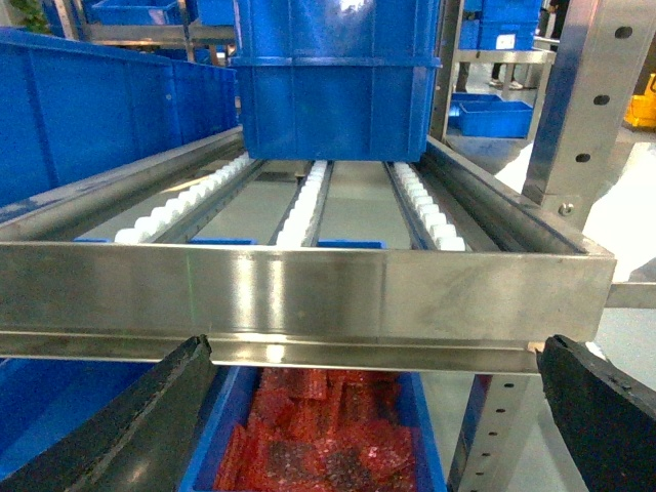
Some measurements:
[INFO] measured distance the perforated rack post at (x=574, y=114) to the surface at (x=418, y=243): 181 millimetres
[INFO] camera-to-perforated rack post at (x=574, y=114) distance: 344 millimetres
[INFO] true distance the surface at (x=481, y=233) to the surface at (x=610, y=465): 426 millimetres
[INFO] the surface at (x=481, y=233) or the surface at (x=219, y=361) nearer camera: the surface at (x=219, y=361)
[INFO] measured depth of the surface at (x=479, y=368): 314 millimetres
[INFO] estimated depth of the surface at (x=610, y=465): 79 millimetres
